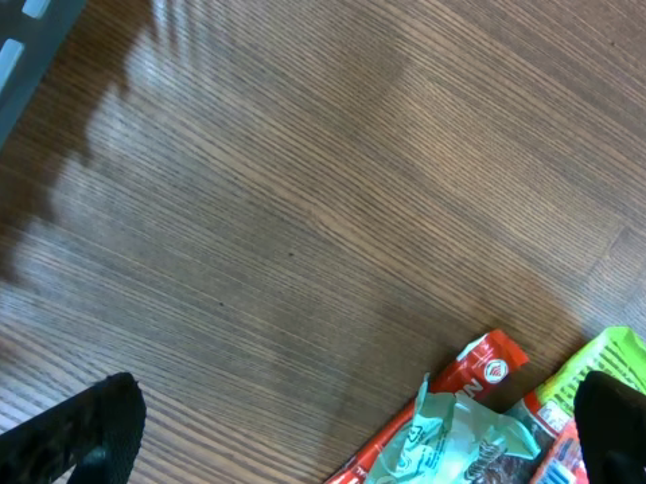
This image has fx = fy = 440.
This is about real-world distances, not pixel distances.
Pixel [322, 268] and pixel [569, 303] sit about 0.15 metres from each other.
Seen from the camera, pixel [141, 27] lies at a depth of 0.21 metres.
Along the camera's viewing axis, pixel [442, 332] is 0.25 metres out.
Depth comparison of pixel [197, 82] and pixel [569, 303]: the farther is pixel [569, 303].
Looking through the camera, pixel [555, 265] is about 0.25 metres away.
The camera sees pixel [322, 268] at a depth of 0.24 metres.
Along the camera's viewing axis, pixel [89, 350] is 0.24 metres out.
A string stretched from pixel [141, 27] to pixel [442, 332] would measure 0.22 metres.
